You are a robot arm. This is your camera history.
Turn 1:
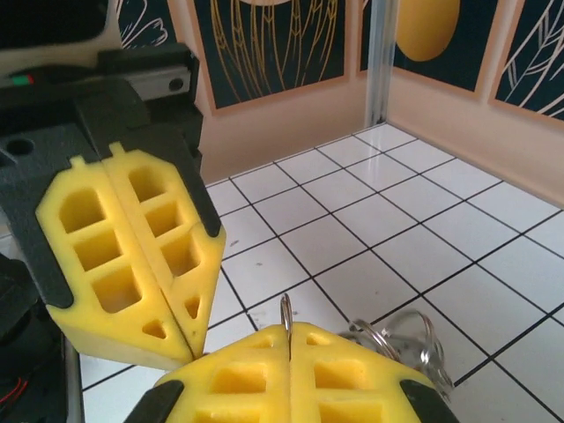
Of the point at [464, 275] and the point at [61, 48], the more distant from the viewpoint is the point at [464, 275].
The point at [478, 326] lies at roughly 15.7 in from the camera.
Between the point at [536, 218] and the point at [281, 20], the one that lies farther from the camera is the point at [281, 20].
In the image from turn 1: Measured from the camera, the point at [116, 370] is 15.5 in away.
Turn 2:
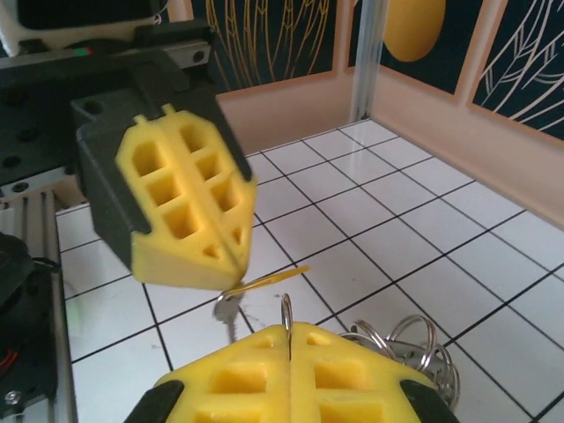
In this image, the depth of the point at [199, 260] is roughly 4.5 in.
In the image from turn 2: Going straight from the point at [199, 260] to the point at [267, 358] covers 2.0 in.
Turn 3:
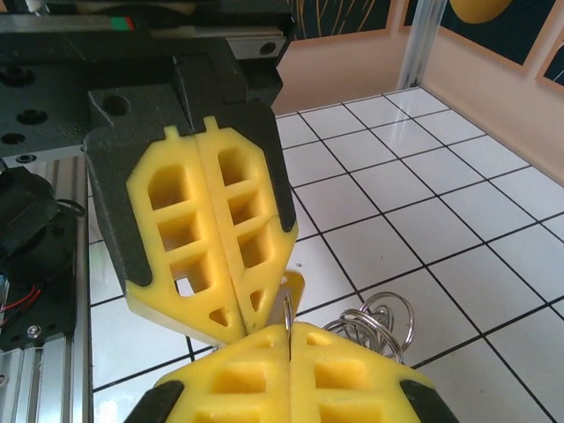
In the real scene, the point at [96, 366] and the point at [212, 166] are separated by 14.1 in, point to point.
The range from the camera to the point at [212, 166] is 3.7 in.
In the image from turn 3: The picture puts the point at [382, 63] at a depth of 31.1 in.
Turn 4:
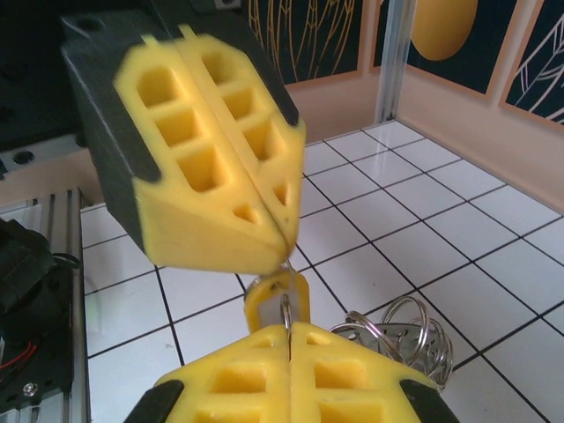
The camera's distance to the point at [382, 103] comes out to 34.2 in.
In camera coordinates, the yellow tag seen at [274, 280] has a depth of 3.9 in.
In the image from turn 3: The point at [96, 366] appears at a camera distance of 14.0 in.
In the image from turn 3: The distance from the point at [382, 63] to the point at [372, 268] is 21.8 in.
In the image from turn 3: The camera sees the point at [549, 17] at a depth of 21.4 in.
